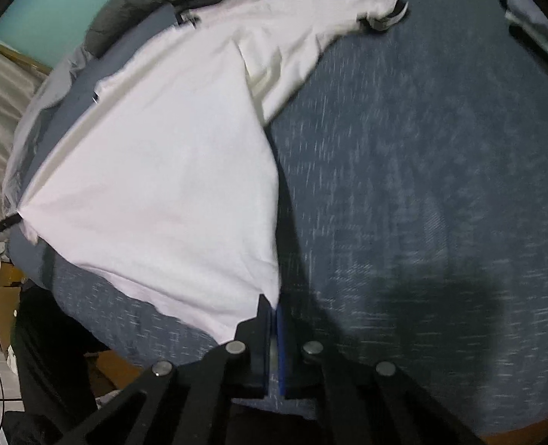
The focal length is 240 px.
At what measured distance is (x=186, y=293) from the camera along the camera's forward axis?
150mm

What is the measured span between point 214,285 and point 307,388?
98 mm

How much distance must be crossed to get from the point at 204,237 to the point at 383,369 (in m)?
0.138

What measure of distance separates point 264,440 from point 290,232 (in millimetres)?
148

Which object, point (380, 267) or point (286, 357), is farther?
point (380, 267)

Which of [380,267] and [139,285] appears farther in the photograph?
[139,285]

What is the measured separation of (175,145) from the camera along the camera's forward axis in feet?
0.632

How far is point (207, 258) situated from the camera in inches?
6.08

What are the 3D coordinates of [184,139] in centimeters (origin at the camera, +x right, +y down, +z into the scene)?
(-8.0, -7.6, 19.1)

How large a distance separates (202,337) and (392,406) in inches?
5.56

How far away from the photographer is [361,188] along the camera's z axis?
0.481 feet

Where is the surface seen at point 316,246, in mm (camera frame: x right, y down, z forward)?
(27, 15, 146)

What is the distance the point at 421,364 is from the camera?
0.095 meters

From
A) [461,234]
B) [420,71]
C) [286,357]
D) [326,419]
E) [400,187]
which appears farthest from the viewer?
[420,71]

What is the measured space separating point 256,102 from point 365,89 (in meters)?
0.098

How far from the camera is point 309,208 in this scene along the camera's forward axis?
156 mm

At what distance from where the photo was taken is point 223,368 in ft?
0.208

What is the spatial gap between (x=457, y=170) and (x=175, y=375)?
0.636ft

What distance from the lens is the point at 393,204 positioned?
0.441 feet

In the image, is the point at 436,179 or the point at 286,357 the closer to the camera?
the point at 286,357

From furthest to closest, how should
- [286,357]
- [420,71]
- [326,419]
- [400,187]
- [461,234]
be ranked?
1. [420,71]
2. [400,187]
3. [461,234]
4. [286,357]
5. [326,419]

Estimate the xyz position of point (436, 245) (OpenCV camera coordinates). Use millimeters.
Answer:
(97, 12, 115)

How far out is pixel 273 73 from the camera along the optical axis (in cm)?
19.5
